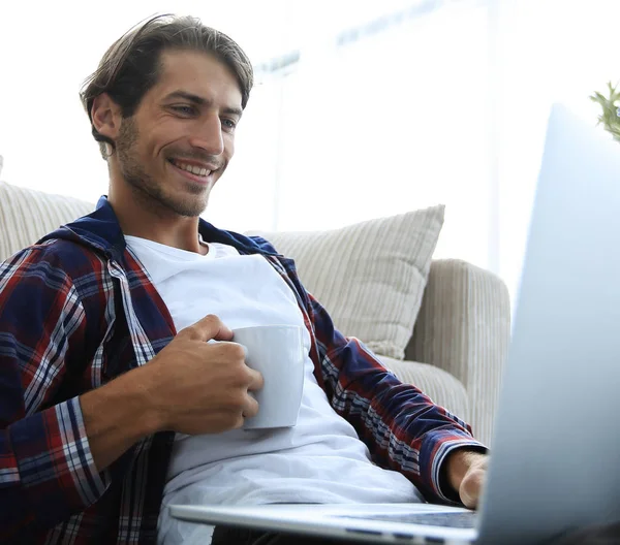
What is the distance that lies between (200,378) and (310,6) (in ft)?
10.5

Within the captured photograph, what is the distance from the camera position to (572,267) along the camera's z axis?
0.44 m

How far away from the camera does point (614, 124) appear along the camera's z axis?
34.7 inches

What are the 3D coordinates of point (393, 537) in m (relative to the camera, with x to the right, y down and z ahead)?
(0.04, 0.14, 0.40)

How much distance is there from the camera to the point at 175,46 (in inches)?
47.8

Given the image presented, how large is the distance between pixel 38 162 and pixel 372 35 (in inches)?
61.4

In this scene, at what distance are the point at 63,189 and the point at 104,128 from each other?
7.93 ft

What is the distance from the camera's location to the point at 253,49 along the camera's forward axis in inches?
153

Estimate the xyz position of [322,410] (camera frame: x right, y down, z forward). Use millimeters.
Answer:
(16, 175, 1000)

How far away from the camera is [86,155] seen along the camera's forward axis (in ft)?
11.9

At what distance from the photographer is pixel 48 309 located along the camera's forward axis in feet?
2.74

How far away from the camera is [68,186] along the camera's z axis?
3529mm

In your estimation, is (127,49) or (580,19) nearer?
(127,49)

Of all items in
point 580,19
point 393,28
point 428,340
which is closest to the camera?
point 428,340

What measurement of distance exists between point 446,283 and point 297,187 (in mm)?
1874

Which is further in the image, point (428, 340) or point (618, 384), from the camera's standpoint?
point (428, 340)

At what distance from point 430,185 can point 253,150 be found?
114 centimetres

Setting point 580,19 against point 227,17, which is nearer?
point 580,19

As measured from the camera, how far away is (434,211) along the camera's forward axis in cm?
187

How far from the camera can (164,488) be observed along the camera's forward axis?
0.87 metres

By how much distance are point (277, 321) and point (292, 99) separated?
9.29ft

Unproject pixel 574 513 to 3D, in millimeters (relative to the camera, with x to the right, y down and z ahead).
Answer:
(159, 145, 474)

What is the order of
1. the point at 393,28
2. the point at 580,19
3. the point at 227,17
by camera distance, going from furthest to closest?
the point at 227,17
the point at 393,28
the point at 580,19
